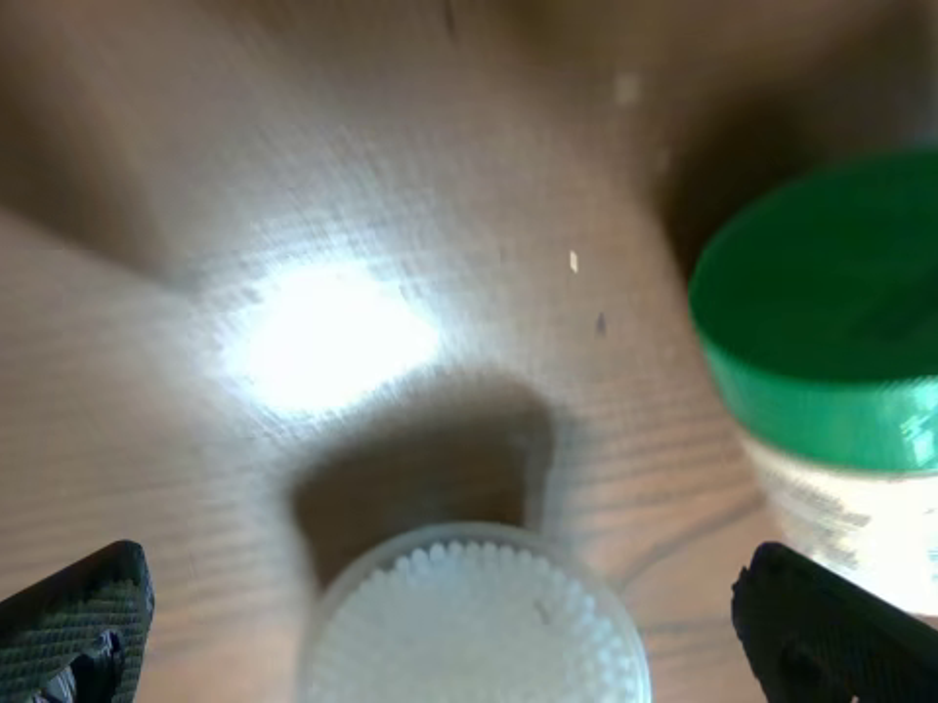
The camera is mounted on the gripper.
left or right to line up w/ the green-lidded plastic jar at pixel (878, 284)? Right
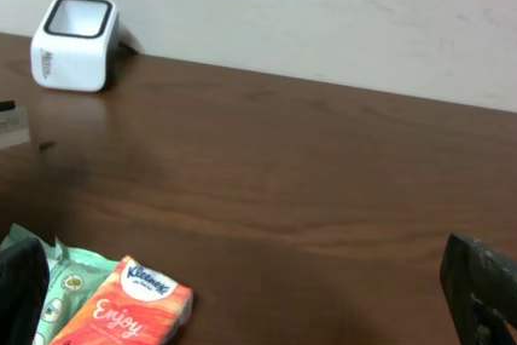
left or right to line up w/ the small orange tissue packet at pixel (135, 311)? Left
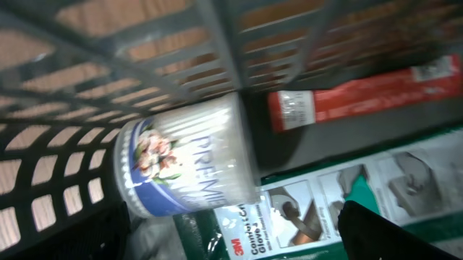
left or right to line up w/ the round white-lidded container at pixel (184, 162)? Left
